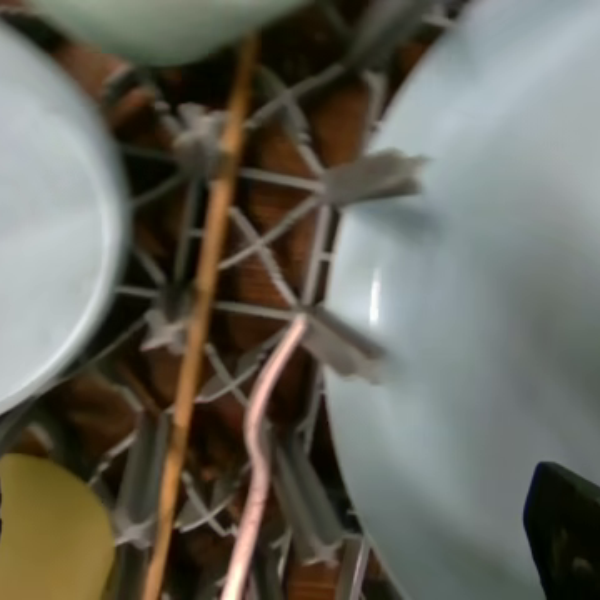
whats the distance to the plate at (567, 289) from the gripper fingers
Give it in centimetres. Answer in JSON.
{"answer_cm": 11}

